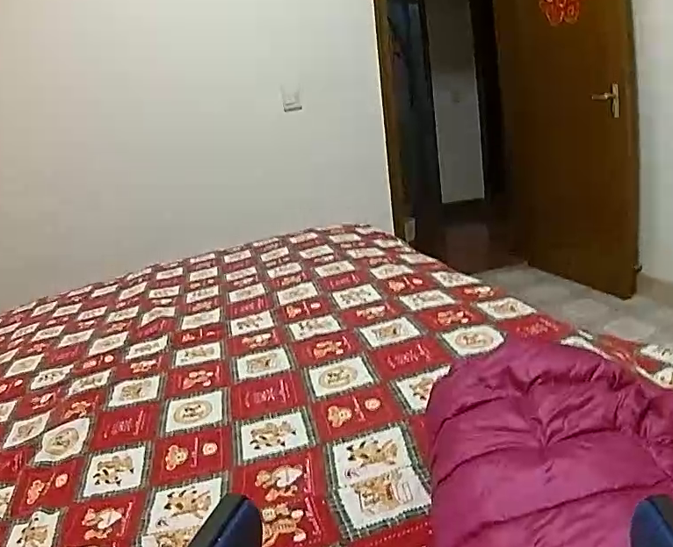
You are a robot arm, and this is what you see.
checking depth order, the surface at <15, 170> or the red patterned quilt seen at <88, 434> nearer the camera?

The red patterned quilt seen at <88, 434>

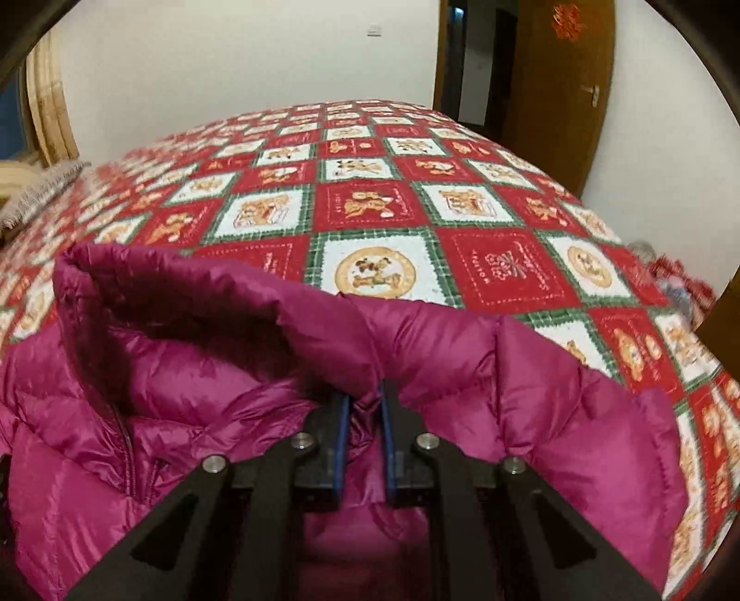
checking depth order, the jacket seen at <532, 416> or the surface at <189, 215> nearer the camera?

The jacket seen at <532, 416>

